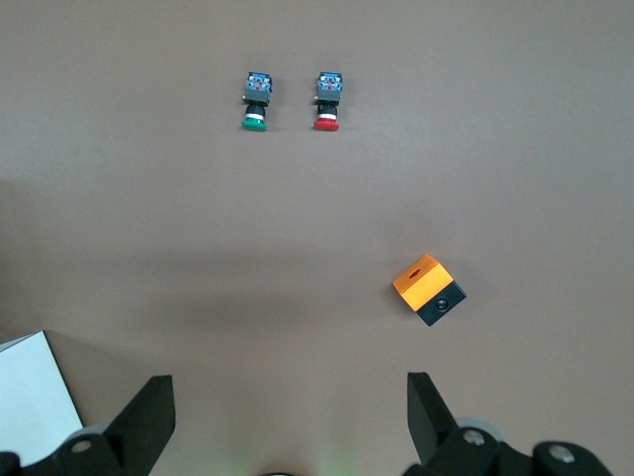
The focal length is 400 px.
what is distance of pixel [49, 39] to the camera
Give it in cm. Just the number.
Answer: 60
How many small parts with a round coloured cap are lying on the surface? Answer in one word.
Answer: Two
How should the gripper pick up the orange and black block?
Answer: Turn the gripper to line up with the tilted block, then close gently on two opposite sides.
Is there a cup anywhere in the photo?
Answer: No, there is no cup in view.
